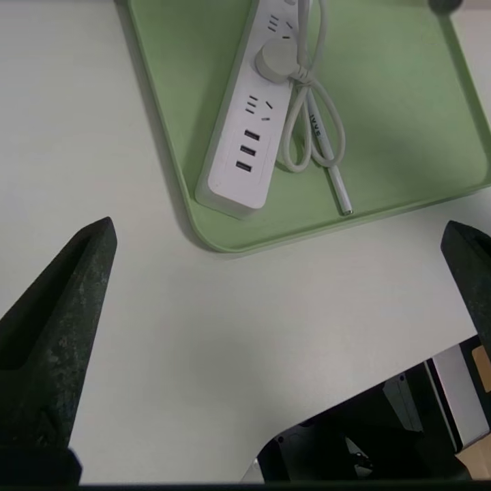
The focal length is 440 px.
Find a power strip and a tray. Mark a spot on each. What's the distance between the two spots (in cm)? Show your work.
Power strip: at (245, 138), depth ~ 33.9 cm
Tray: at (421, 157), depth ~ 45.7 cm
Difference across the image ~ 18.4 cm
Depth difference = 45.7 - 33.9 = 11.8 cm
Distance = sqrt(difference across the image**2 + depth difference**2) = sqrt(18.4**2 + 11.8**2) = 21.9 cm
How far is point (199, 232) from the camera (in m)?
0.332
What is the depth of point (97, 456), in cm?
28.3
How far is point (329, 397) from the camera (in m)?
0.360
